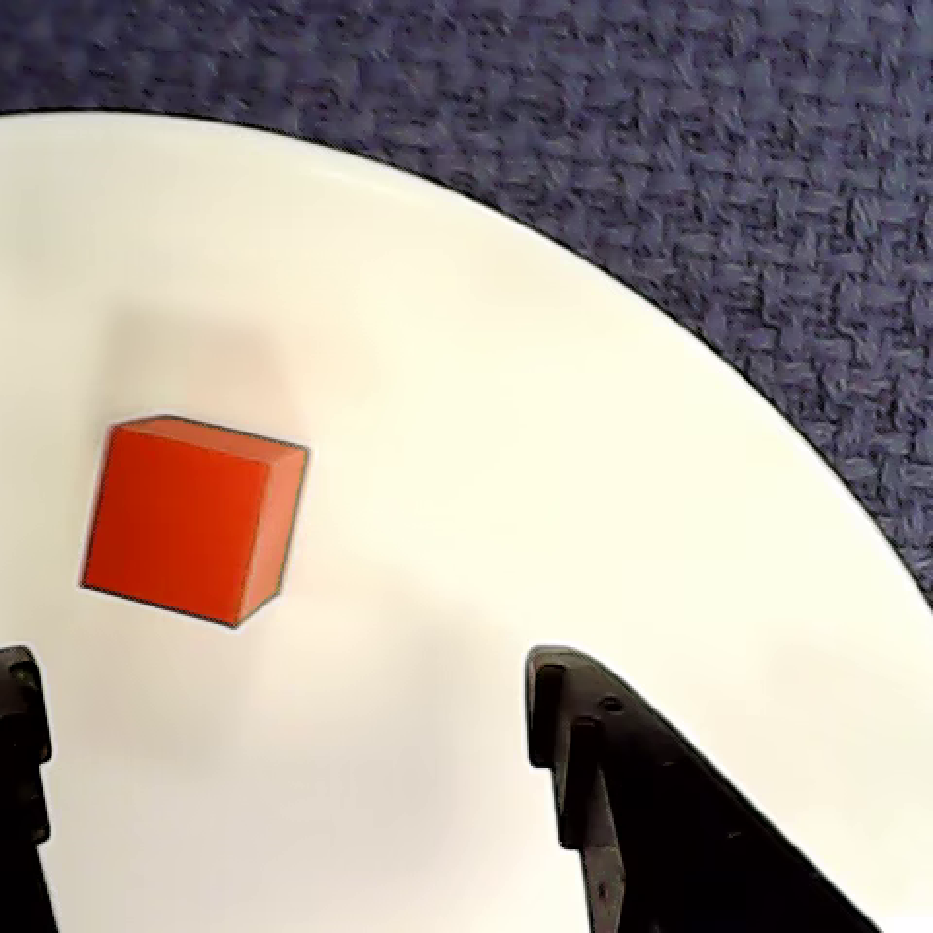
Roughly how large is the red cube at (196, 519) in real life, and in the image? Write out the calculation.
Physical span ~ 2.5 cm
Edge pixels: (98, 499), (288, 539)
Span in pixels = sqrt((288 - 98)**2 + (539 - 499)**2) = 194 px
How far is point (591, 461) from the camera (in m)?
0.135
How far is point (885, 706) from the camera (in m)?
0.130
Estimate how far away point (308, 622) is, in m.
0.144
